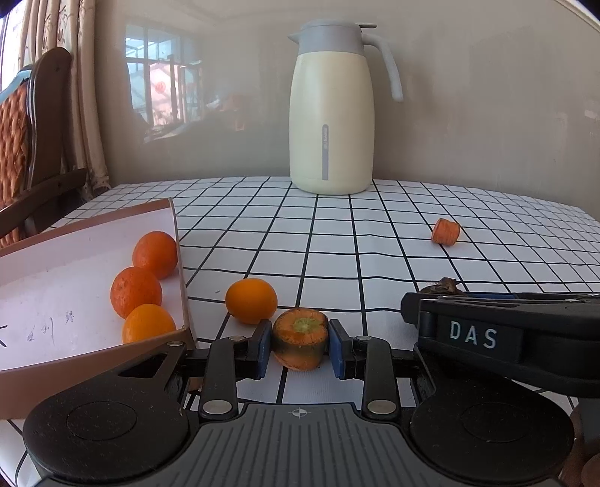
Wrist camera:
- what depth is the surface at (475, 188) at
Reply in plain English.
- The distance between the camera and the surface at (475, 188) comes out to 462 mm.
- Between the surface at (90, 333) and the surface at (309, 229), which is nearer the lens? Reply in plain English.
- From the camera's viewpoint, the closer of the surface at (309, 229) and the surface at (90, 333) is the surface at (90, 333).
- depth from camera for the surface at (402, 263)
Reply in plain English.
- The distance from the camera to the surface at (402, 263) is 244 mm.
